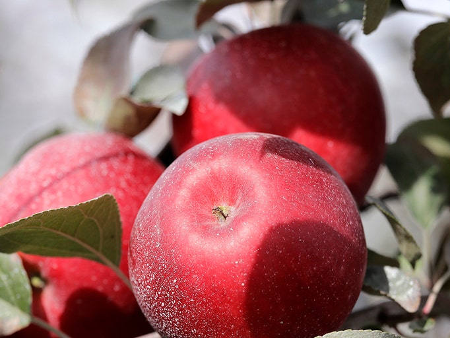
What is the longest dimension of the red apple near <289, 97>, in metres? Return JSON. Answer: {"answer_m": 0.08}
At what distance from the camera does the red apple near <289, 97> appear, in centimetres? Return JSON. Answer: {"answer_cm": 34}
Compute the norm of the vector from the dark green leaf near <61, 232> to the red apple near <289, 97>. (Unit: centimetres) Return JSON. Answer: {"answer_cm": 10}
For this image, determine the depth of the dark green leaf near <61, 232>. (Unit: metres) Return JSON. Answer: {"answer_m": 0.30}
